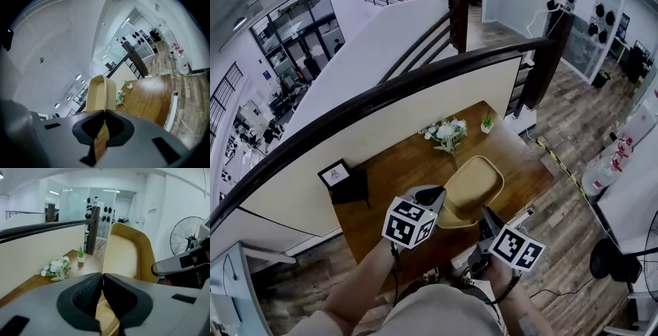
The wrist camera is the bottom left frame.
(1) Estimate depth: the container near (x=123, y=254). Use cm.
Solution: Approx. 18.1 cm.
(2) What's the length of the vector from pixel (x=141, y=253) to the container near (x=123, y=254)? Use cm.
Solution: Approx. 5.1 cm.
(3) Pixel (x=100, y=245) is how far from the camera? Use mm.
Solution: Approx. 2886 mm.
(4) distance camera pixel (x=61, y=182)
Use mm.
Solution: Approx. 2228 mm.
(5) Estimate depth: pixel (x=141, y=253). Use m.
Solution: Approx. 0.188 m.
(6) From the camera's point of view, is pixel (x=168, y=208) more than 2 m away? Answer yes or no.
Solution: No.
